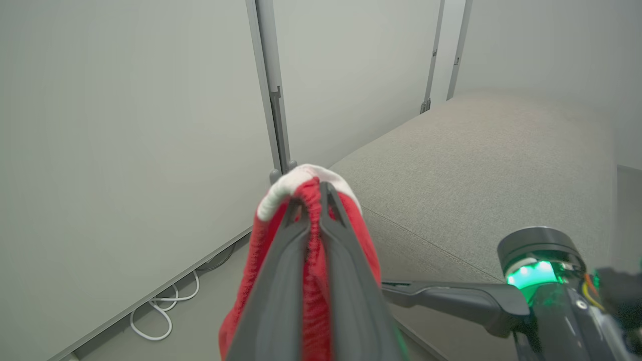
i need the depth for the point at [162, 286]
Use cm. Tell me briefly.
In this image, the depth of the point at [162, 286] is roughly 65.1 cm.

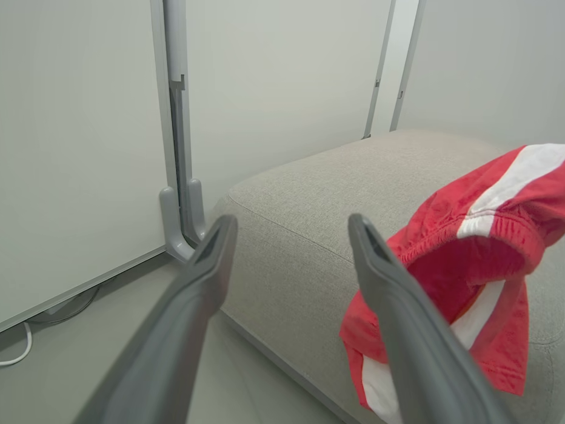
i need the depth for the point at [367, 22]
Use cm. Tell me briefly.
In this image, the depth of the point at [367, 22] is roughly 112.2 cm.

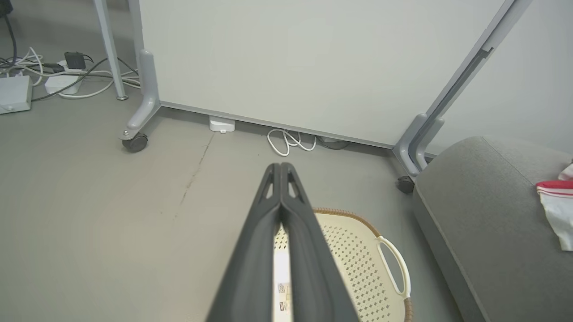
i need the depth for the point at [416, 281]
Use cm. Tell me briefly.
In this image, the depth of the point at [416, 281] is roughly 54.8 cm.

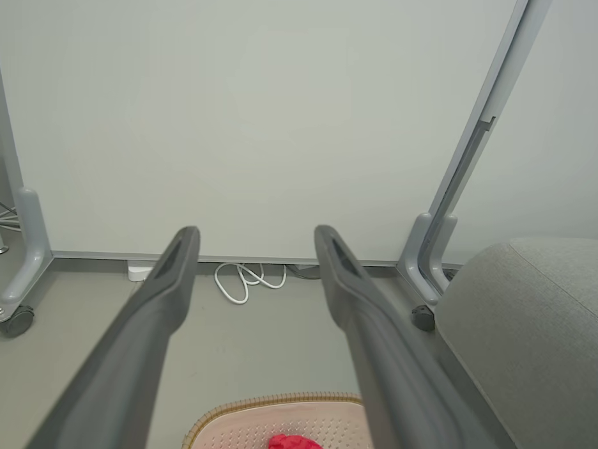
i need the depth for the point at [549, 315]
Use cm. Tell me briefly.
In this image, the depth of the point at [549, 315] is roughly 46.2 cm.

